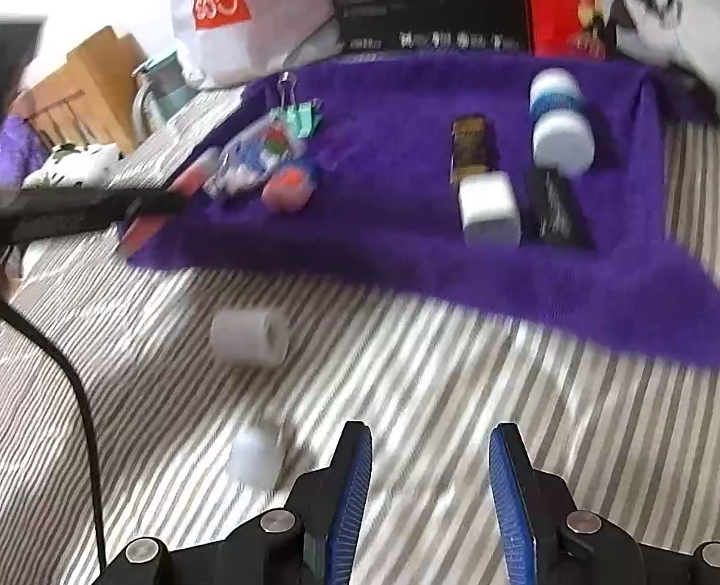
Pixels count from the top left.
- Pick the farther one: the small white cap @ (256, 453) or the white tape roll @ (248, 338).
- The white tape roll, it's more distant.
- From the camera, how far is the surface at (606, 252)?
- It's about 0.199m away.
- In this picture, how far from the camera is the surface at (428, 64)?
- 0.332m.
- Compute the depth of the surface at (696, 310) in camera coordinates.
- It's about 0.148m away.
